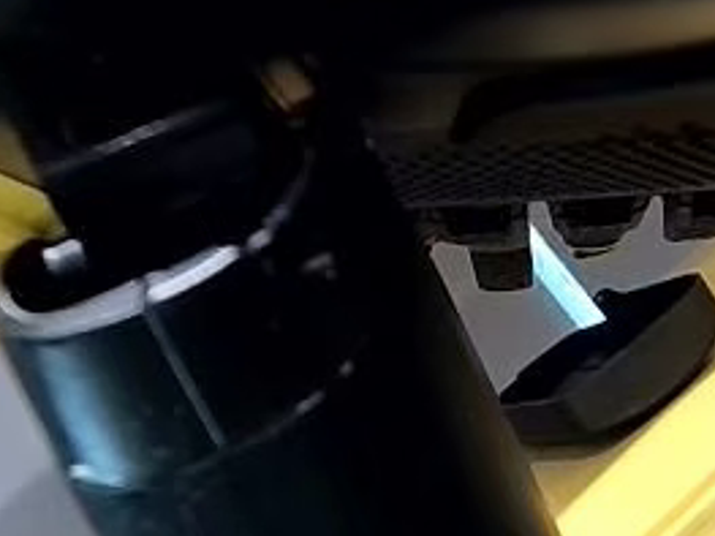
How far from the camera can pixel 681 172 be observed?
0.071m

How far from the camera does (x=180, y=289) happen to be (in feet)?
0.193

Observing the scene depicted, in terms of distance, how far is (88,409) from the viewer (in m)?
0.064

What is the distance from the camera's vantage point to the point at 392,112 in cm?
6.4

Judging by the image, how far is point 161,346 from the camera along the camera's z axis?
6.0cm

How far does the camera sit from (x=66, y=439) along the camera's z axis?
2.58 inches

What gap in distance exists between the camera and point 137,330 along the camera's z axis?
6.0 cm

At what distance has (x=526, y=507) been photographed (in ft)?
0.235
